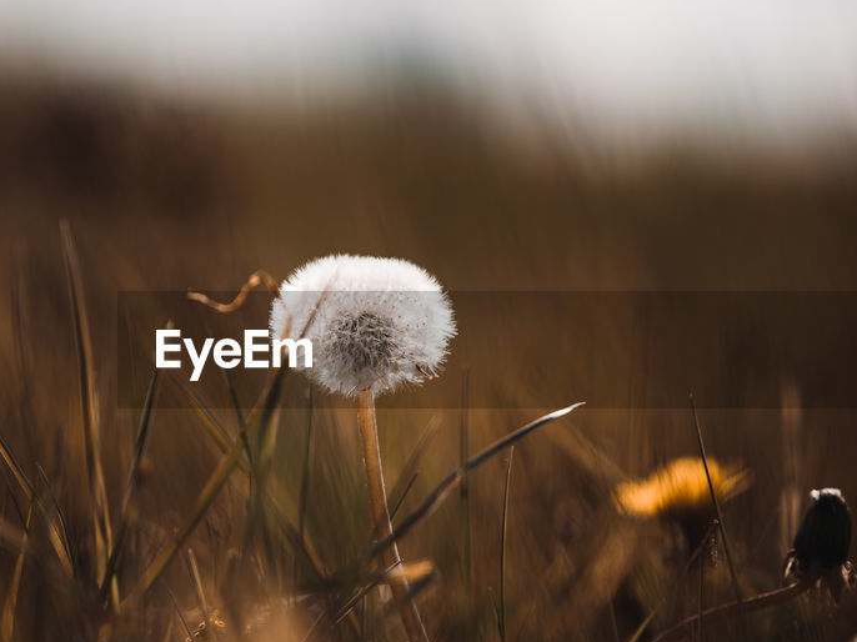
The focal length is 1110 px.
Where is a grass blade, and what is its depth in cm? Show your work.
Pixel: (88, 399)
Edges: (65, 220), (104, 566)
Apparent size = √((104 − 65)² + (566 − 220)²) = 348 px
Physical size ≈ 7.1 cm
Distance from the camera = focal length × physical size / apparent size = 1110 × 7.1 / 348 = 22.6 cm
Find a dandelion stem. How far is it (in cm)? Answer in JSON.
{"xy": [384, 515], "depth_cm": 24.9}
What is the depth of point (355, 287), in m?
0.266
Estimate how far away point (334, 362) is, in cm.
26.8
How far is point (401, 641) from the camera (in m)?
0.245
